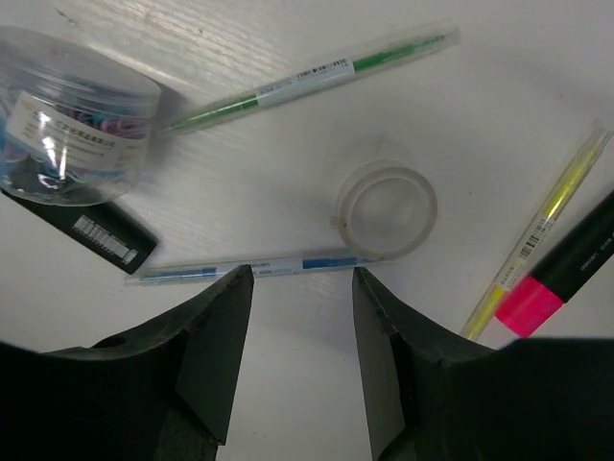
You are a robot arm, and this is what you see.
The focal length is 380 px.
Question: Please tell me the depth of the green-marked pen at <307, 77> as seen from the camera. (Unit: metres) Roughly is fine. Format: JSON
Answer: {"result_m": 0.18}

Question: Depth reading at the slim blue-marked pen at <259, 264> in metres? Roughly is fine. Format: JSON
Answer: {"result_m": 0.21}

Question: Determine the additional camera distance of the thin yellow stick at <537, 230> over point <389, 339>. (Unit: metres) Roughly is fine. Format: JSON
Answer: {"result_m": 0.13}

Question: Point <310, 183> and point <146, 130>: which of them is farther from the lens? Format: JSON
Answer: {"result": "point <310, 183>"}

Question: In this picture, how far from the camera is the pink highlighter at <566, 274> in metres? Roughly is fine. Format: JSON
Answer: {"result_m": 0.21}

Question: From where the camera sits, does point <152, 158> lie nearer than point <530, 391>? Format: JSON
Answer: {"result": false}

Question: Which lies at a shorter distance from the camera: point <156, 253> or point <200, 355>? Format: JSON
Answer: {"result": "point <200, 355>"}

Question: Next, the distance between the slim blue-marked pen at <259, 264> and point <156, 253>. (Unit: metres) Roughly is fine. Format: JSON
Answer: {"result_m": 0.06}

